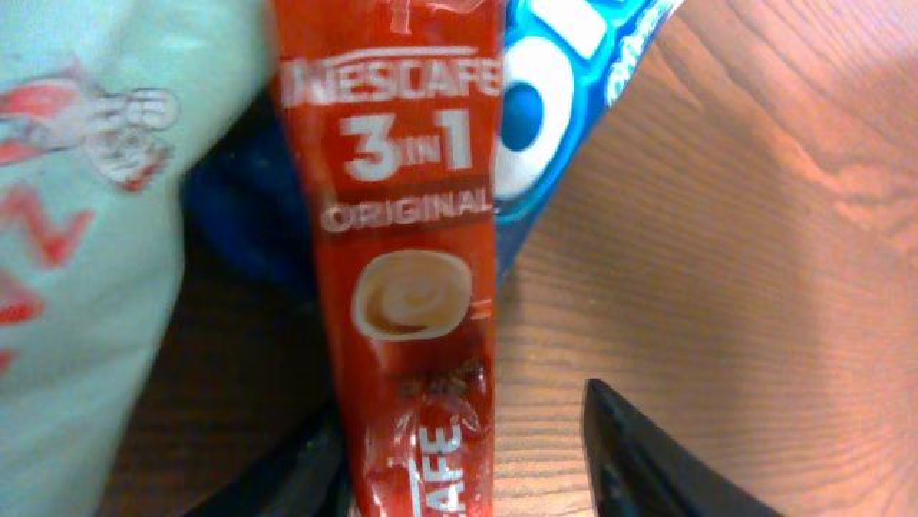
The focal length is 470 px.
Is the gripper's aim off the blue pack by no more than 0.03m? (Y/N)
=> N
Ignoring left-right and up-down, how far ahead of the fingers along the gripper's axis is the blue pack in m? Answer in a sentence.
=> The blue pack is 0.025m ahead.
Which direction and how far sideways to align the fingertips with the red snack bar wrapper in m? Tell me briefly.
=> Close to 0.008m left.
